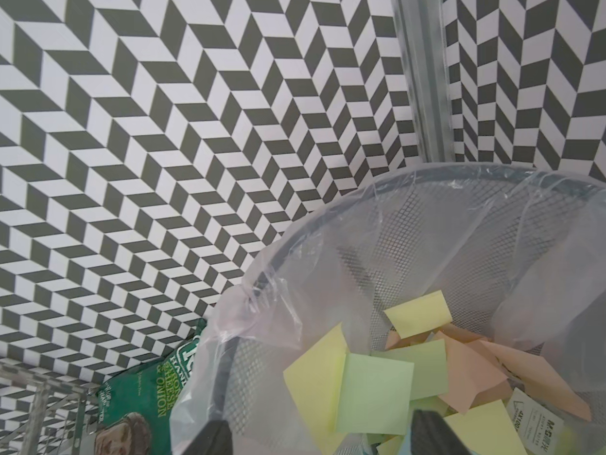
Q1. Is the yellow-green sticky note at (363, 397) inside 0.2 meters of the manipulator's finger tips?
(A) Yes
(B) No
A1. (A) Yes

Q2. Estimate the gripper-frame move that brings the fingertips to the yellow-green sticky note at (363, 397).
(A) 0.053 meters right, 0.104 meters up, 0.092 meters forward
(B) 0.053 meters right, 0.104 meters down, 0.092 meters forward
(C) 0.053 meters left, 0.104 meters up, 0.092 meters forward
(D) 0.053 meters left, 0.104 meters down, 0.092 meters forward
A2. (B) 0.053 meters right, 0.104 meters down, 0.092 meters forward

